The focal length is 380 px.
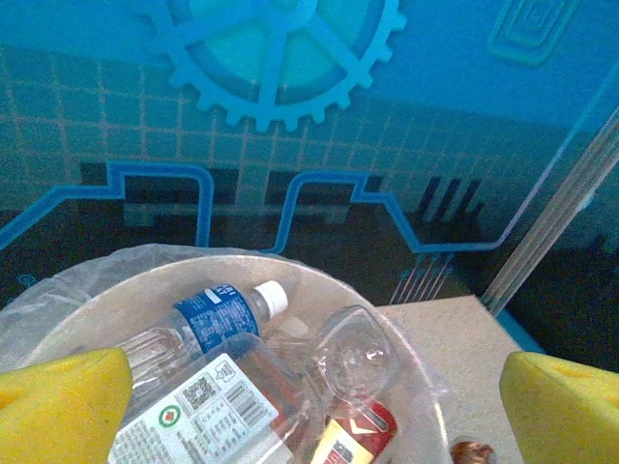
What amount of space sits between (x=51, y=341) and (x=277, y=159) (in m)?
0.324

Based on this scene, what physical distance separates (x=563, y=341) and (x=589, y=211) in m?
0.261

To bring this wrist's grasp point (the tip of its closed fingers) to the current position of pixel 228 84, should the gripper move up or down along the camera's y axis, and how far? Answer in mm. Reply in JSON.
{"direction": "up", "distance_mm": 193}

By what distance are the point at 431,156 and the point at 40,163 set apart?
0.497 meters

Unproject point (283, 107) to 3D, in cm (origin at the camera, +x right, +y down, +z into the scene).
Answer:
(-3.0, -14.5, 44.2)

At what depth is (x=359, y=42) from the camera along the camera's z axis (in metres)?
0.423

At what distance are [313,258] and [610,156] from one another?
541 mm

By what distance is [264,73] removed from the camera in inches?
16.18

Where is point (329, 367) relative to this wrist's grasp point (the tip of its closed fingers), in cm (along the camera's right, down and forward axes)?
(1.1, 4.8, 13.2)

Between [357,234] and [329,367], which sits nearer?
[329,367]

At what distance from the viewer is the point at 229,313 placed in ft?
0.922

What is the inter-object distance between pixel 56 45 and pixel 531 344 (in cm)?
92.6

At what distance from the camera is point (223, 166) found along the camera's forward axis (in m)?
0.463

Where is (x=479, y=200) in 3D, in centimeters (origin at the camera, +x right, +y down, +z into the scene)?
(29.9, -5.4, 66.0)

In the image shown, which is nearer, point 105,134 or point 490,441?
point 105,134

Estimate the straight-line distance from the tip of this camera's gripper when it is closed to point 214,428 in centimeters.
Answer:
15.1

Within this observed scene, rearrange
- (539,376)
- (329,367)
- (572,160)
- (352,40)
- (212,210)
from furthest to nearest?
(572,160), (212,210), (352,40), (329,367), (539,376)

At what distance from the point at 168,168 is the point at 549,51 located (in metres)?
0.530

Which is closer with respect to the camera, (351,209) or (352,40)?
(352,40)

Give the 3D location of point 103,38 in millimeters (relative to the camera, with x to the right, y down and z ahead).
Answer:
(-190, -178, 342)

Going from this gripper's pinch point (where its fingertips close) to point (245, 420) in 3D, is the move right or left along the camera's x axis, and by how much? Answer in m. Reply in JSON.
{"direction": "left", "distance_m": 0.038}

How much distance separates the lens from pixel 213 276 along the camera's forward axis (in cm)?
32.1

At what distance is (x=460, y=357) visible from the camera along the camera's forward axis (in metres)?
0.697

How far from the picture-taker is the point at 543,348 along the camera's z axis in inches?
30.56

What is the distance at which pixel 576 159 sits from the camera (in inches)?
26.59

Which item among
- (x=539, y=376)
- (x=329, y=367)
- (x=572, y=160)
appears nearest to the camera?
(x=539, y=376)

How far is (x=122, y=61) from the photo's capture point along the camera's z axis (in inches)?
14.12
